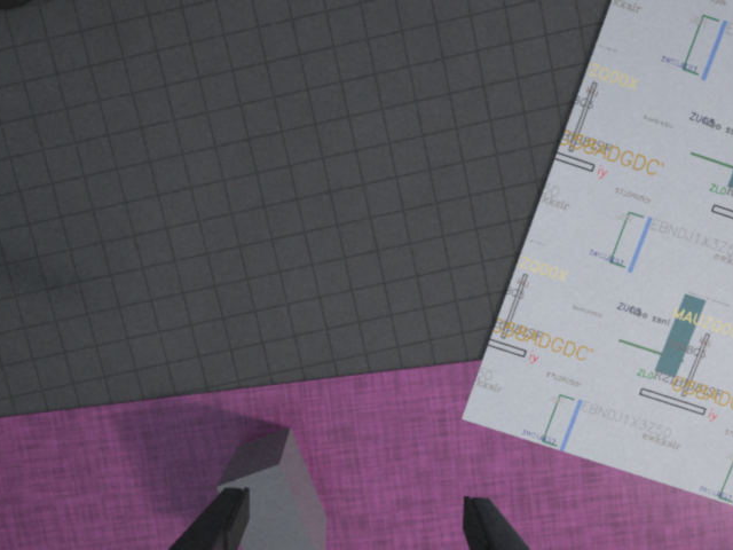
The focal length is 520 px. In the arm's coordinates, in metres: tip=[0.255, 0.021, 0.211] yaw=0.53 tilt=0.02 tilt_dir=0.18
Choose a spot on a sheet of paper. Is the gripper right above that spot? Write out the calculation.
Sheet of paper: pixel (686, 261)
Spot straight below the gripper: (354, 390)
Error right in the image ≈ 0.169 m
Error up in the image ≈ 0.073 m
Image right, in the arm's axes = (cos(yaw), sin(yaw)) = (cos(0.53), sin(0.53)) = (0.863, 0.506)
Image up, in the arm's axes = (-sin(yaw), cos(yaw)) = (-0.506, 0.863)
Move = error right × image right + error up × image up = 0.169 × (0.863, 0.506) + 0.073 × (-0.506, 0.863) = (0.109, 0.149) m
Goal = tip + move = (0.255, 0.021) + (0.109, 0.149) = (0.364, 0.170) m
Distance to move = √(0.109² + 0.149²) = 0.185 m
Lined up (within 0.02 m)? 0.185 ≥ 0.02, so no
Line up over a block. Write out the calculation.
Block: pixel (277, 495)
Spot straight below the gripper: (354, 390)
Error right in the image ≈ -0.034 m
Error up in the image ≈ -0.037 m
Image right, in the arm's axes = (cos(yaw), sin(yaw)) = (cos(0.53), sin(0.53)) = (0.863, 0.506)
Image up, in the arm's axes = (-sin(yaw), cos(yaw)) = (-0.506, 0.863)
Move = error right × image right + error up × image up = -0.034 × (0.863, 0.506) + (-0.037) × (-0.506, 0.863) = (-0.011, -0.049) m
Goal = tip + move = (0.255, 0.021) + (-0.011, -0.049) = (0.244, -0.028) m
Distance to move = √((-0.011)² + (-0.049)²) = 0.050 m
Lined up before moving (within 0.02 m)? 0.050 ≥ 0.02, so no
